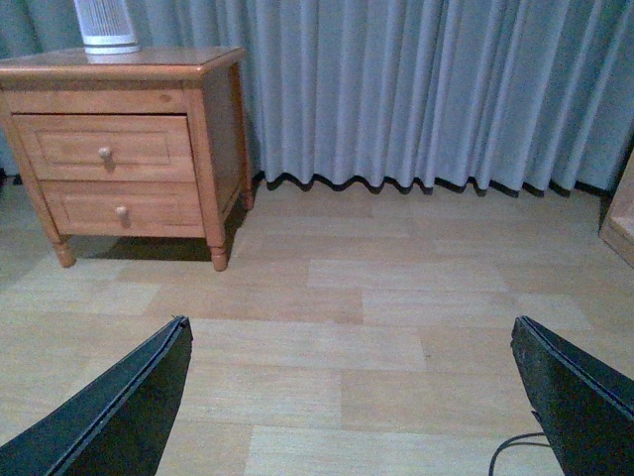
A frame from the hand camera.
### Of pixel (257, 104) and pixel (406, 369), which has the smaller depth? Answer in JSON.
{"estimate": "pixel (406, 369)"}

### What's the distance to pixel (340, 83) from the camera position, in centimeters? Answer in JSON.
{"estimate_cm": 113.6}

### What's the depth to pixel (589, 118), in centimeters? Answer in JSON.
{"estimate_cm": 104.3}

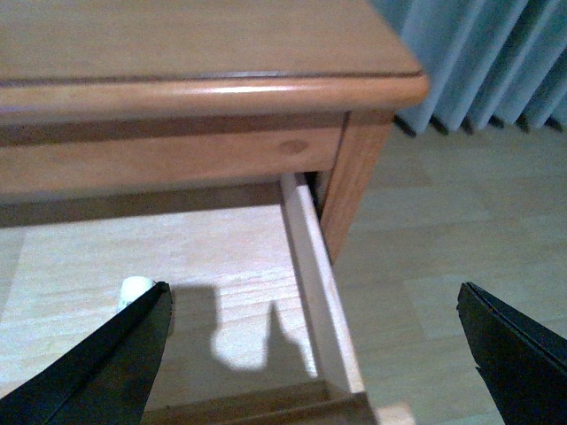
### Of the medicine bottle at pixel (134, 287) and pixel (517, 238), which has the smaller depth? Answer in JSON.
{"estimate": "medicine bottle at pixel (134, 287)"}

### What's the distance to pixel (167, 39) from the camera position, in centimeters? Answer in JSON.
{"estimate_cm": 23.2}

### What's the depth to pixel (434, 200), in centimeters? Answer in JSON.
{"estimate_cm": 85.1}

